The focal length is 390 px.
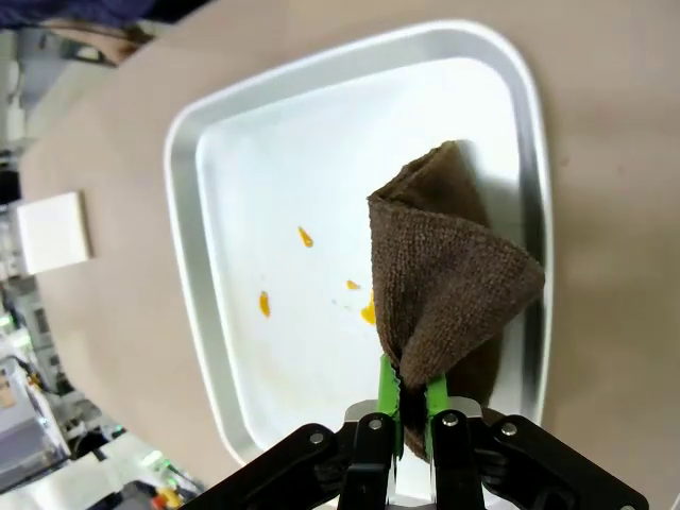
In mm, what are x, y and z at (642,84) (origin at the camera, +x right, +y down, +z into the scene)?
(160, -95, 138)

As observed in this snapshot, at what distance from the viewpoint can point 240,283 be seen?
0.329 m

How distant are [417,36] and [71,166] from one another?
55.4 cm

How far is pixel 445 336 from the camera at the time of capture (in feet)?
0.384

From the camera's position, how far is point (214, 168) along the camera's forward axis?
1.035 ft

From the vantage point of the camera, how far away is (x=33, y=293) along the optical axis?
172.7 centimetres

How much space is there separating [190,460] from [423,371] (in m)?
0.518

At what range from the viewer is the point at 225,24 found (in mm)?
275

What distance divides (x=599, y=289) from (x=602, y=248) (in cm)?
2.3

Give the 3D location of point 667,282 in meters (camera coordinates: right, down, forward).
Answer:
(0.183, 0.008, 0.155)

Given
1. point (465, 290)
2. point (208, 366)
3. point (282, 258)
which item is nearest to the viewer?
point (465, 290)

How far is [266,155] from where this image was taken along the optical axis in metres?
0.282

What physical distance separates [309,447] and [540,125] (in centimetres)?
16.6

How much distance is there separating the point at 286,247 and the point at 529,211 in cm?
17.5

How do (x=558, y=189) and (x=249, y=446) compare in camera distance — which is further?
(x=249, y=446)

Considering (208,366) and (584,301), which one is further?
(208,366)

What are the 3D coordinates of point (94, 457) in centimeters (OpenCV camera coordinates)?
(-55.1, 43.7, 69.3)

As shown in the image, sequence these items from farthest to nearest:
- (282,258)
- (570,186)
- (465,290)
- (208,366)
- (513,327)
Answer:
1. (208,366)
2. (282,258)
3. (513,327)
4. (570,186)
5. (465,290)

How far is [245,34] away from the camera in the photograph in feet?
0.875

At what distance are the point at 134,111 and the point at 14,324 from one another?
7.514ft

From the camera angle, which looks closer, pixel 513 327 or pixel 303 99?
pixel 513 327

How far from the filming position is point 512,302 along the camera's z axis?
0.383 feet

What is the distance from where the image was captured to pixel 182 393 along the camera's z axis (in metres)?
0.445
